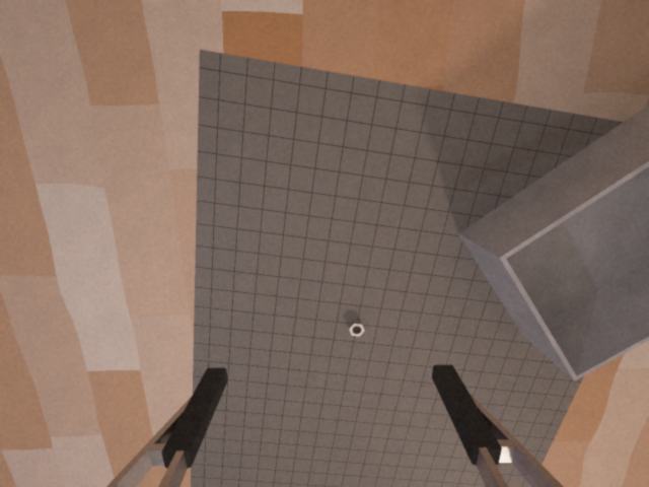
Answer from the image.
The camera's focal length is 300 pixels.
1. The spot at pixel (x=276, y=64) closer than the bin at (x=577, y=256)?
yes
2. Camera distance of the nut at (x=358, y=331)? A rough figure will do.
0.28 metres
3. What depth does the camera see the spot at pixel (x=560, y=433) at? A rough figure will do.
0.33 metres
